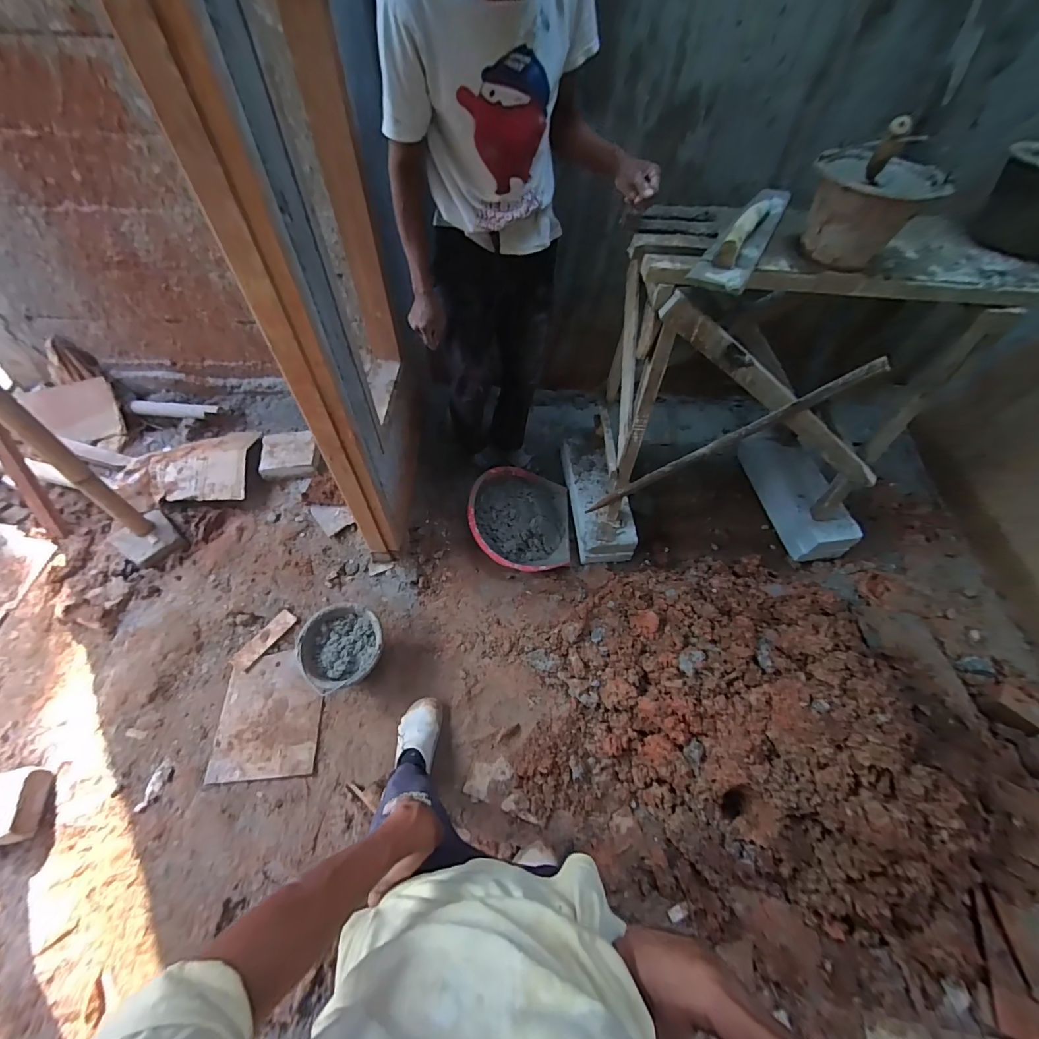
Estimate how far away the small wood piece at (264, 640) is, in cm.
147.8
